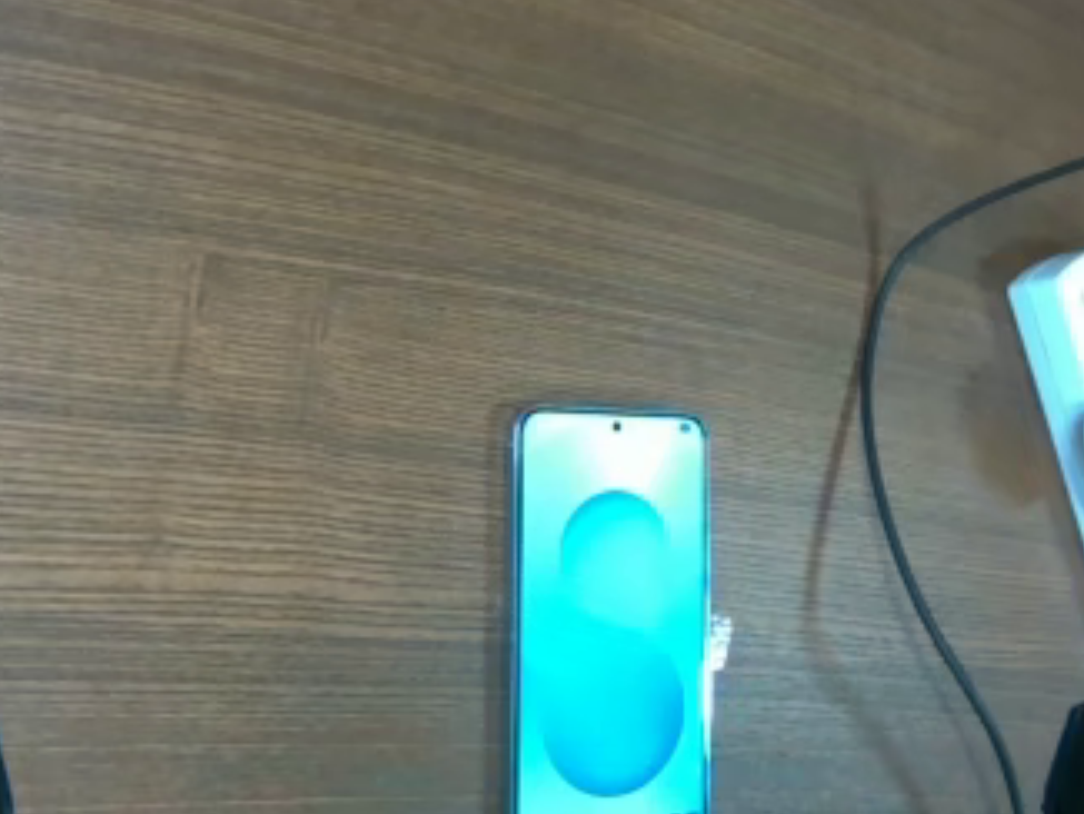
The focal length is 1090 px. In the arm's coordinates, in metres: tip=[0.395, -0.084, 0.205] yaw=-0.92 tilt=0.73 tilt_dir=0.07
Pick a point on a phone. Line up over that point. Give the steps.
Phone: pixel (608, 648)
Spot straight below the gripper: (171, 598)
Error right in the picture: about 0.132 m
Error up in the picture: about -0.018 m
Picture right, in the arm's axes = (cos(yaw), sin(yaw)) = (cos(-0.92), sin(-0.92)) = (0.606, -0.796)
Picture up, in the arm's axes = (-sin(yaw), cos(yaw)) = (0.796, 0.606)
Move = error right * picture right + error up * picture up = 0.132 * (0.606, -0.796) + (-0.018) * (0.796, 0.606) = (0.066, -0.116) m
Goal = tip + move = (0.395, -0.084) + (0.066, -0.116) = (0.461, -0.200) m
Distance to move = sqrt(0.066^2 + (-0.116)^2) = 0.133 m
Lined up before moving (within 0.02 m)? 0.133 >= 0.02, so no
